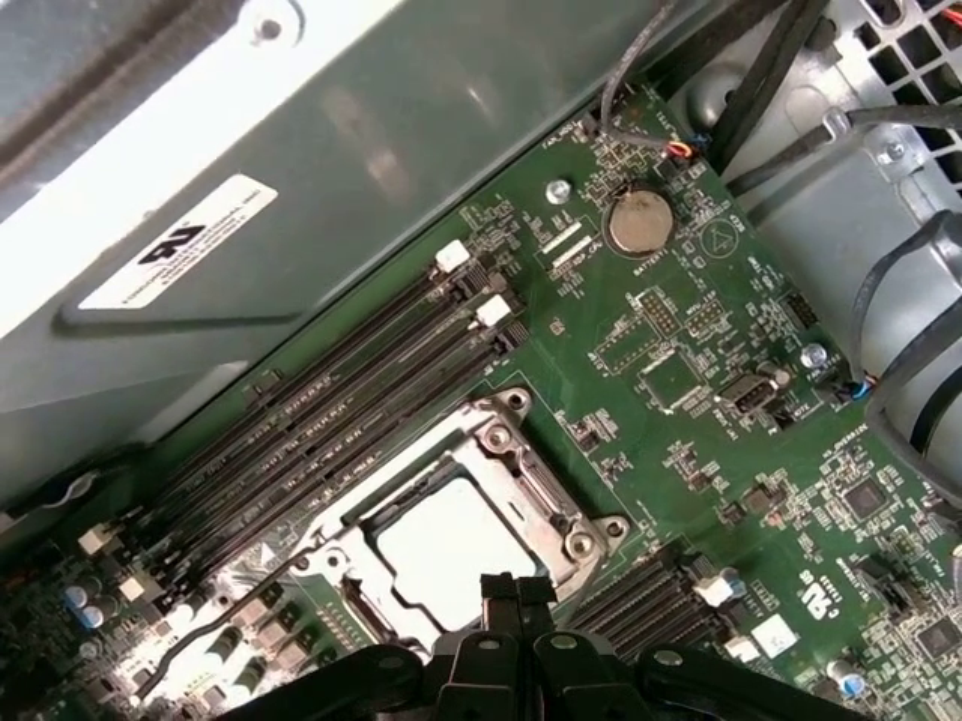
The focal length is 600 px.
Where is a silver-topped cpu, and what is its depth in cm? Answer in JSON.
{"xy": [451, 544], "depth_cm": 19.8}
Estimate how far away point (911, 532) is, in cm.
20.4
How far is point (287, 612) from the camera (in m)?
0.210
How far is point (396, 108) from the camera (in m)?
0.098
